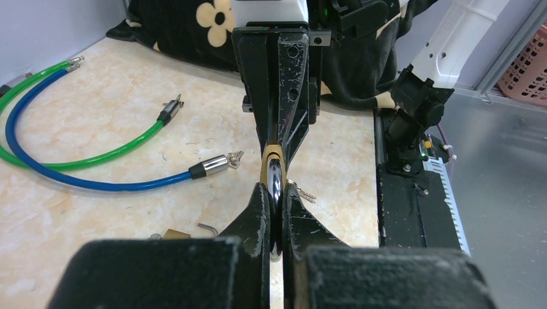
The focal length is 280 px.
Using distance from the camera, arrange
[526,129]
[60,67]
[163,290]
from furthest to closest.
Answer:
[526,129] → [60,67] → [163,290]

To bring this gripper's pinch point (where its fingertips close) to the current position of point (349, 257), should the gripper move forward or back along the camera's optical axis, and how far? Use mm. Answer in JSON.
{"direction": "back", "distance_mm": 116}

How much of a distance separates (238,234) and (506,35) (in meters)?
0.862

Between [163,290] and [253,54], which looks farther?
[253,54]

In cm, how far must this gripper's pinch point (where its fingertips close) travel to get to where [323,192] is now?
31.9

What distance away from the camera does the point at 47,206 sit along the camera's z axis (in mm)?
379

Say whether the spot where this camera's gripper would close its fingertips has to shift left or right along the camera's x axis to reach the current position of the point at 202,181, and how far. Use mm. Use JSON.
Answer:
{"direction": "left", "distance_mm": 119}

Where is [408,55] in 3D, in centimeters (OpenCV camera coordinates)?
(35.3, -26.9, 74.8)

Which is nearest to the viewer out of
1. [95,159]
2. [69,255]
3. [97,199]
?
[69,255]

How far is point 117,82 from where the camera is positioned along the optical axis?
59.4 cm

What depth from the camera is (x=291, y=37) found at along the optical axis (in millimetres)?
205

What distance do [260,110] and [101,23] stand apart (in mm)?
745

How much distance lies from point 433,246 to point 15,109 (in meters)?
0.721

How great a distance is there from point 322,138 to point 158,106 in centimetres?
33.4

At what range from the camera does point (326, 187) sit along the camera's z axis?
1.529 ft

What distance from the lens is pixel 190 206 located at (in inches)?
16.04

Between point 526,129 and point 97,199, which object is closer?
point 97,199

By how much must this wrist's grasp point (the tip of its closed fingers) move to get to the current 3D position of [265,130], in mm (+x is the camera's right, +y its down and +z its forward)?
(-10, -40, 84)

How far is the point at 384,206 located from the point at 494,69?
1.822 ft

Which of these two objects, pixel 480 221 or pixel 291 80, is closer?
pixel 291 80

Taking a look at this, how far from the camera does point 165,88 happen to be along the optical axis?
1.971 feet

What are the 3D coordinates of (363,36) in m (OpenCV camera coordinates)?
(0.091, -0.126, 0.295)

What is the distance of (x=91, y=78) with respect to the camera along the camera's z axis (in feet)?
1.949

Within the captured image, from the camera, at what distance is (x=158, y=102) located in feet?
1.854

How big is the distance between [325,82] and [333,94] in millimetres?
34

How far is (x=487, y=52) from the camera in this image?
27.28 inches

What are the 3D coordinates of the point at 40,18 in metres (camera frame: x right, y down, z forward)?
(-0.499, -0.286, 0.581)
